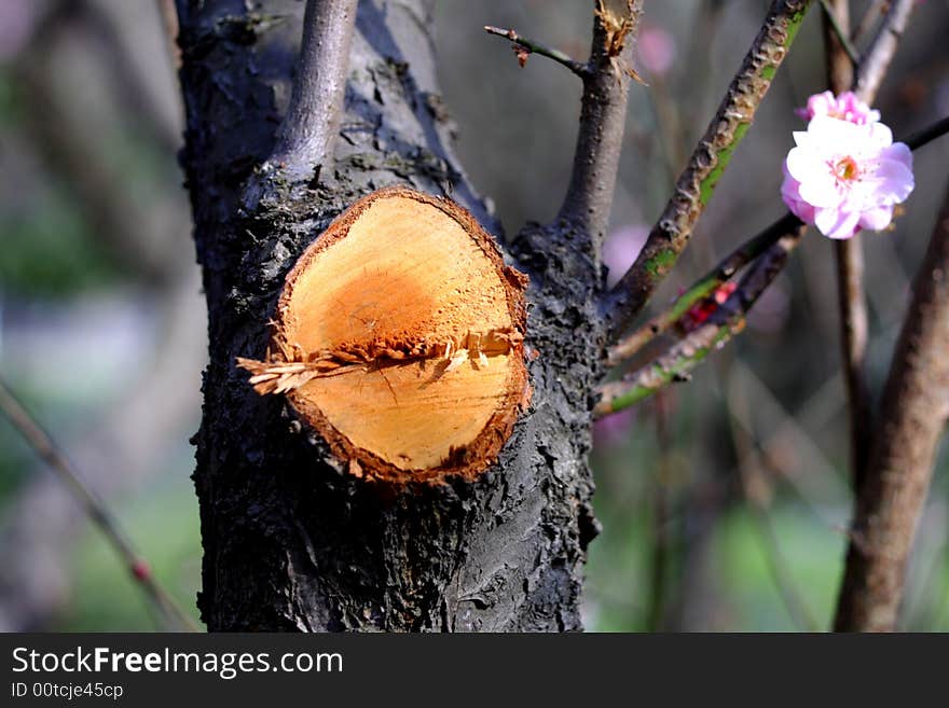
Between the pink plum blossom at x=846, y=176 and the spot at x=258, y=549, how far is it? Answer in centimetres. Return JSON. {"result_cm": 18.3}
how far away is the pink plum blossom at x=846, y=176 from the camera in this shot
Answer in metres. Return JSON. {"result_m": 0.391}
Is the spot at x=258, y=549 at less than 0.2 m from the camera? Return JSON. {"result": false}
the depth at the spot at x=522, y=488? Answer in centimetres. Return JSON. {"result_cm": 35.3}
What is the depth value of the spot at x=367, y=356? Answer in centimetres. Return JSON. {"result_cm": 33.2}
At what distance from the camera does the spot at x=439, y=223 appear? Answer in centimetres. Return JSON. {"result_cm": 34.7}
